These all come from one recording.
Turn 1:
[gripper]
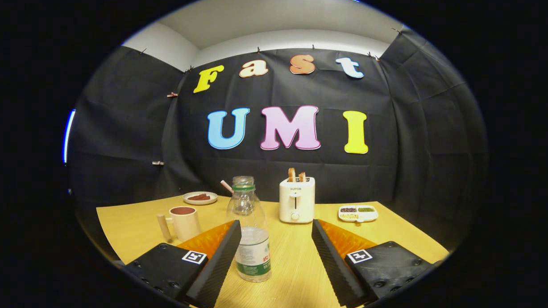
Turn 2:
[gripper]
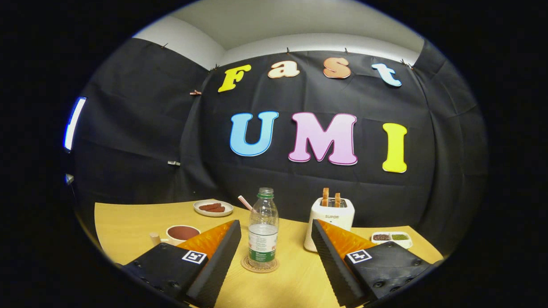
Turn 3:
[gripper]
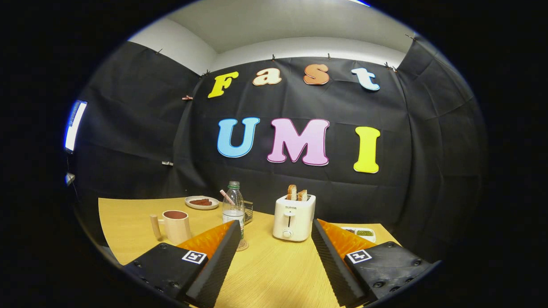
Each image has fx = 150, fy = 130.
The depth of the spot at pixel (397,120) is 0.639 meters.
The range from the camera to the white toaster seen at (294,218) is 0.402 meters.
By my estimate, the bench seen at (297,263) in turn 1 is 0.219 meters from the camera.
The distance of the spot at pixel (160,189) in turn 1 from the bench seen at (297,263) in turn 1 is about 1.301 meters.
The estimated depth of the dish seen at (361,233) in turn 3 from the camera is 0.389 meters.
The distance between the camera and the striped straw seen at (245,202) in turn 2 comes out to 0.445 meters.
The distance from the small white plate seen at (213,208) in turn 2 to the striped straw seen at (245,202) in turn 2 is 0.304 meters.
